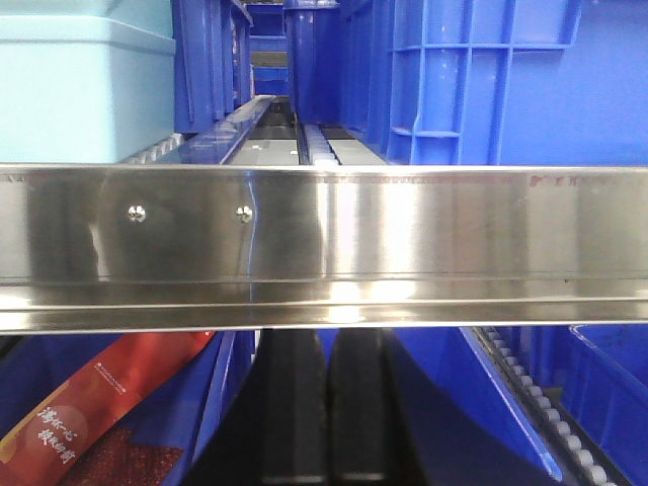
From the viewpoint of this photo, the beam located at (406, 223) is 27.6 cm away.
From the viewpoint of this photo, the blue bin located at (476, 81) is 31.8 cm away.
From the viewpoint of this photo, the point at (633, 109) is 34.7 cm away.
From the viewpoint of this photo, the point at (308, 48) is 72.6 cm away.
From the viewpoint of this photo, the point at (280, 259) is 27.0 cm away.
From the viewpoint of this photo, the point at (134, 371) is 82.9 cm away.
